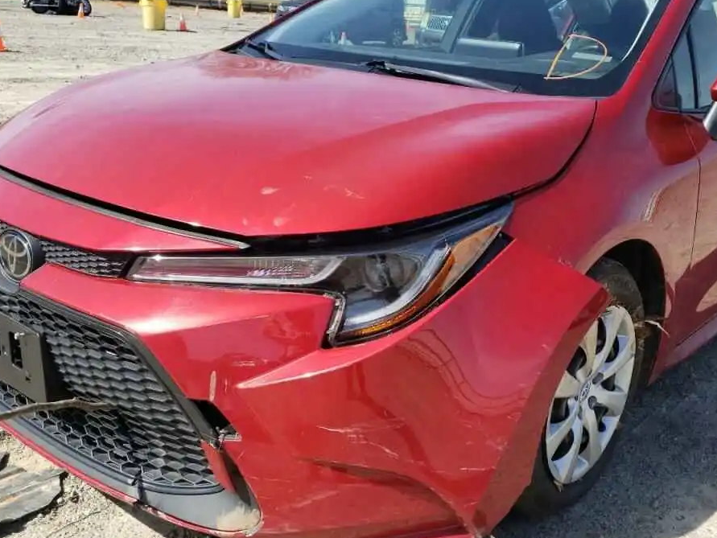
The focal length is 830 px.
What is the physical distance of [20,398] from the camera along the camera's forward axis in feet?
7.09

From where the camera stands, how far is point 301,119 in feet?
6.85

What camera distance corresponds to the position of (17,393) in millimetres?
2169

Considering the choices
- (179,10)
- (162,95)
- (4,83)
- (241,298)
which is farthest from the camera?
(179,10)

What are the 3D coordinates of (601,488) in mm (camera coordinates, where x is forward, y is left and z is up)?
(2551, -753, -680)

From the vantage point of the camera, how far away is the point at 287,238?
1.70m

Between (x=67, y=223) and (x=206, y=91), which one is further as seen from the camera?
(x=206, y=91)

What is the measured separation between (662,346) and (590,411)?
1.44 feet

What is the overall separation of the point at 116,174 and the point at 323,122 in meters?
0.50

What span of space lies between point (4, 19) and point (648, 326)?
22829 millimetres

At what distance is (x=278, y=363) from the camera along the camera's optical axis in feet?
5.47

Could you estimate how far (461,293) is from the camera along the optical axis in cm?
173

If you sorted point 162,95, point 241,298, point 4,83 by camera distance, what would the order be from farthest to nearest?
1. point 4,83
2. point 162,95
3. point 241,298

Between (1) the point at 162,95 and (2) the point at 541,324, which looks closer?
(2) the point at 541,324

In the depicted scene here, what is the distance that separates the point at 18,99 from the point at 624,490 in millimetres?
8612

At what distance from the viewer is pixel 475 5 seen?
2.99 meters

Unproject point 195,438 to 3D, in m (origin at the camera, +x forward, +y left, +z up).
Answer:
(1.81, 0.35, -0.36)

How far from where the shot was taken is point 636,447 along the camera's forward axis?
2.80 metres

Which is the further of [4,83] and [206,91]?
[4,83]

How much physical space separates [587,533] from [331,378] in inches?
44.2

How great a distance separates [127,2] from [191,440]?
122 ft

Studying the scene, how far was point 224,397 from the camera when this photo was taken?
66.8 inches

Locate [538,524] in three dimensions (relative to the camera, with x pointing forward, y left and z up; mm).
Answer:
(2346, -512, -726)
